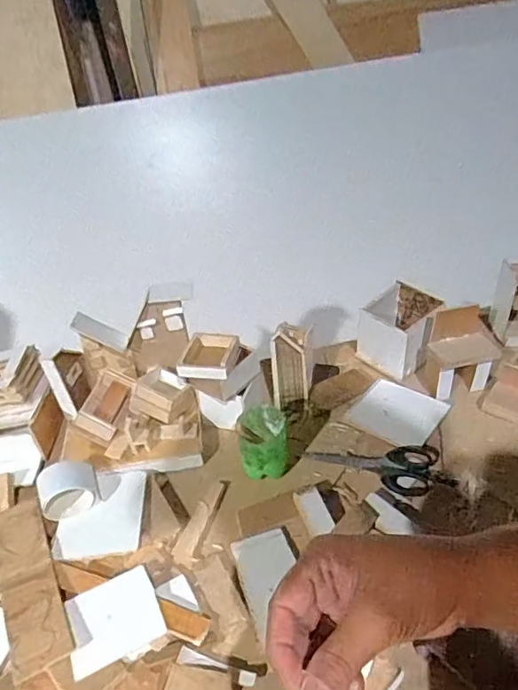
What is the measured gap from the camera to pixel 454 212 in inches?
41.53

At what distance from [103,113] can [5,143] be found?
220 mm

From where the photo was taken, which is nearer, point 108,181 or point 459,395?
point 459,395

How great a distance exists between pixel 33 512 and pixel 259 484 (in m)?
0.253

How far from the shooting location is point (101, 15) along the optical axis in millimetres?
1090

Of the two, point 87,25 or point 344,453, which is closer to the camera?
point 344,453

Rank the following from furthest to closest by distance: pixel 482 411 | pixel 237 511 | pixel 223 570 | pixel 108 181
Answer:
pixel 108 181
pixel 482 411
pixel 237 511
pixel 223 570

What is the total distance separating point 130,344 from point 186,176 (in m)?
0.732

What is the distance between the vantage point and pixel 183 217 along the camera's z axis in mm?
1324

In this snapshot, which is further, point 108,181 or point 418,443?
point 108,181

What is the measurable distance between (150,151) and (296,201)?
37.5cm

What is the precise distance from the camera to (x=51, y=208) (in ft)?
3.854

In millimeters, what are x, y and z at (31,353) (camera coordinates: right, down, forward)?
(-308, 11, 707)

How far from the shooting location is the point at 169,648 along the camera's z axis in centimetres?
46.3

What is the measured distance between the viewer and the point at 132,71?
121.8 centimetres

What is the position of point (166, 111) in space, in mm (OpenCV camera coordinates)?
(-218, -551, 1231)

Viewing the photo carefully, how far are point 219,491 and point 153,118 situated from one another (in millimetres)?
955

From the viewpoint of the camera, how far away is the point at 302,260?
50.02 inches

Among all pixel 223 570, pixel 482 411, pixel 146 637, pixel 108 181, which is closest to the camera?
pixel 146 637

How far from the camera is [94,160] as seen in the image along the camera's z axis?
1.198 meters

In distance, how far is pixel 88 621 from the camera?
479 millimetres

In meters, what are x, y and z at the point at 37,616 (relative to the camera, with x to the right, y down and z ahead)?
(-0.201, 0.246, 0.473)

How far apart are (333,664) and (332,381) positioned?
18.17 inches
